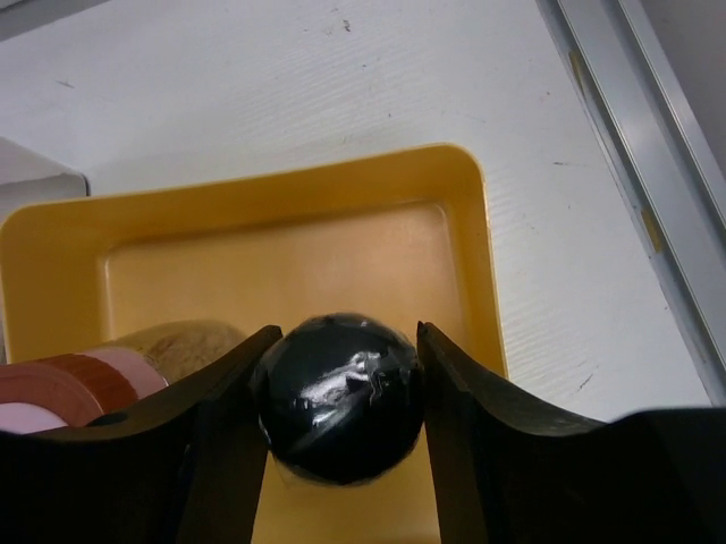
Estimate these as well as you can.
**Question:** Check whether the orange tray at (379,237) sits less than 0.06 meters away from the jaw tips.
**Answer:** No

